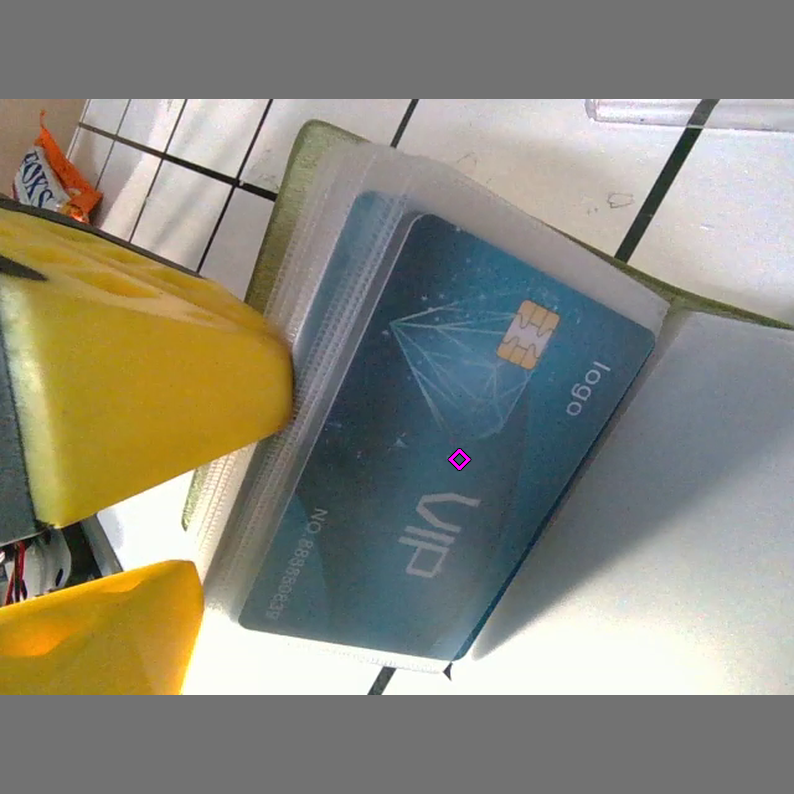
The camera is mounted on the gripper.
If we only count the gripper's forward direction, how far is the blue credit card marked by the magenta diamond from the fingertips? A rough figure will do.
11 millimetres

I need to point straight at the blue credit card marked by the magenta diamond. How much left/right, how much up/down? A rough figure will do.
right by 10 millimetres, up by 21 millimetres

